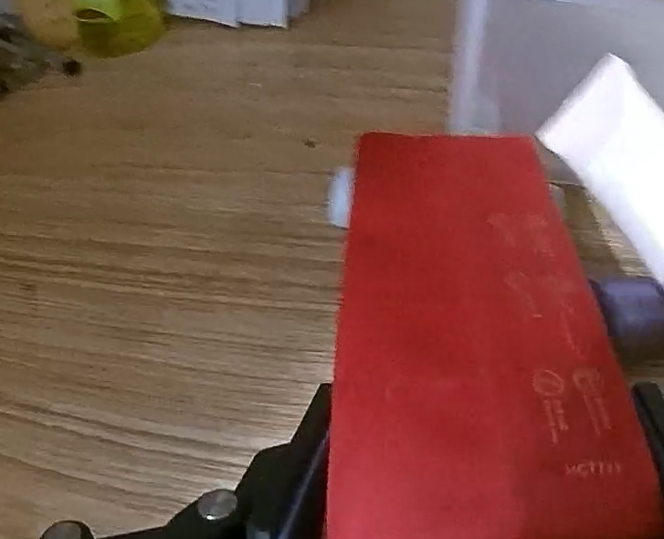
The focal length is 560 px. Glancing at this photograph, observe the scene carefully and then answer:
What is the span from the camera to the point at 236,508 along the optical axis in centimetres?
8.1

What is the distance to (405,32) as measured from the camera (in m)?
0.254

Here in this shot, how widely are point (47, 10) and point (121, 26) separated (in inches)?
1.93

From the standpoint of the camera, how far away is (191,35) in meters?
0.269

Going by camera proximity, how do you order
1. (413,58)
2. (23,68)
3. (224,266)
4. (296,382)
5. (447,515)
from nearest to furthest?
(447,515) < (296,382) < (224,266) < (413,58) < (23,68)

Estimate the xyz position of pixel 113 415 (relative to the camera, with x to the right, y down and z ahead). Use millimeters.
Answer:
(-63, 39, 146)

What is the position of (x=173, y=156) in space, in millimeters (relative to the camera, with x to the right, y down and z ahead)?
(-63, -42, 209)

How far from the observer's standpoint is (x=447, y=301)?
109mm

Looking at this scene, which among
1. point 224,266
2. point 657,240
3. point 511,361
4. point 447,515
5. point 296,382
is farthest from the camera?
point 224,266

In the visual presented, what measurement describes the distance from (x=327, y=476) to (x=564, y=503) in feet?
0.127

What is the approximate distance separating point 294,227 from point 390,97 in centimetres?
7.7

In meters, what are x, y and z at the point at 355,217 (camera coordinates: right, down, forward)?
(0.005, -0.012, 0.131)

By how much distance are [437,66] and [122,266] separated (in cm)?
15.5

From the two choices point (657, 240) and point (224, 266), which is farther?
point (224, 266)

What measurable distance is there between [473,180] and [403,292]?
45 millimetres

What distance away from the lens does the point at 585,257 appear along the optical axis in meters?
0.163

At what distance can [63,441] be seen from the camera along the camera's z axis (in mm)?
142

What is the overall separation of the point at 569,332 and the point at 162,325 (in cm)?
11.5

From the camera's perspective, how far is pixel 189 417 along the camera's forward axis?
0.144 m

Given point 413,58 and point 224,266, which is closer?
point 224,266

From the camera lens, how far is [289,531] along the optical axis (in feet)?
0.249

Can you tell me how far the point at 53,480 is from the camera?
0.443ft

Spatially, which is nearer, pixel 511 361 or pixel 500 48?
pixel 511 361
